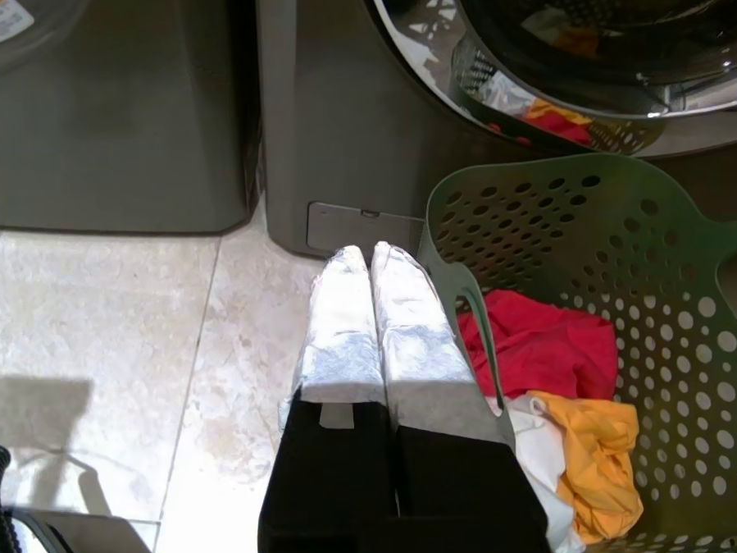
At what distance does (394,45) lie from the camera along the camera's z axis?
0.476 meters

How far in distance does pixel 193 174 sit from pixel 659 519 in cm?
68.3

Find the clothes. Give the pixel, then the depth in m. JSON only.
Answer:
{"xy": [561, 371], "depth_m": 0.606}

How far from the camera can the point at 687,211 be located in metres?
0.549

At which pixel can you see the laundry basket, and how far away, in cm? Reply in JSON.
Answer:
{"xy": [627, 330], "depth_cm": 64.2}

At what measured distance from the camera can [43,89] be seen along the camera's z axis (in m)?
0.539

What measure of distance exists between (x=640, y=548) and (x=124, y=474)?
587mm

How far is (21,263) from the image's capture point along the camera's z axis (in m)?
0.734

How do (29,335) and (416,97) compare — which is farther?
(29,335)

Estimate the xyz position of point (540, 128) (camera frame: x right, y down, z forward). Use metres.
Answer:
(0.171, -0.149, 0.546)

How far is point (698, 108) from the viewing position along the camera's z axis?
0.514m

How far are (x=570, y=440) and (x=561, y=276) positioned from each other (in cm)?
22.7

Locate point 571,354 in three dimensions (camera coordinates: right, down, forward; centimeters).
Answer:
(22.4, 8.6, 60.6)

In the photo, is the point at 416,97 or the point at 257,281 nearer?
the point at 416,97

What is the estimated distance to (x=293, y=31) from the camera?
0.479 m

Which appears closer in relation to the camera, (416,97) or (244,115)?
(416,97)

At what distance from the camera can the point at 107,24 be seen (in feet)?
1.585

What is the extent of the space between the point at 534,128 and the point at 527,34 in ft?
0.334

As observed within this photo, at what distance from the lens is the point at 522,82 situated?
491mm
